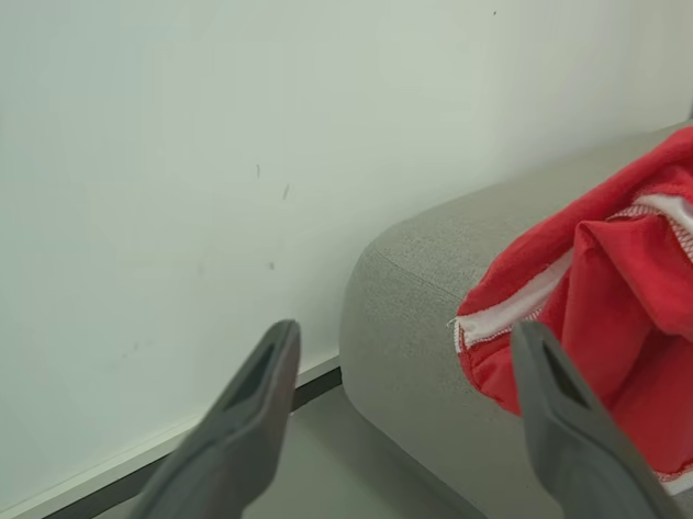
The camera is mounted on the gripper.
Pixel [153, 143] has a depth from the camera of 0.590m.
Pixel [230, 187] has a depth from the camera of 0.658m.
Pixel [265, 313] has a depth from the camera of 0.747m.
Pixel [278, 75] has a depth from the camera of 0.653m.
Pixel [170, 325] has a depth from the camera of 0.667m.
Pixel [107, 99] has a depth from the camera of 0.551m.
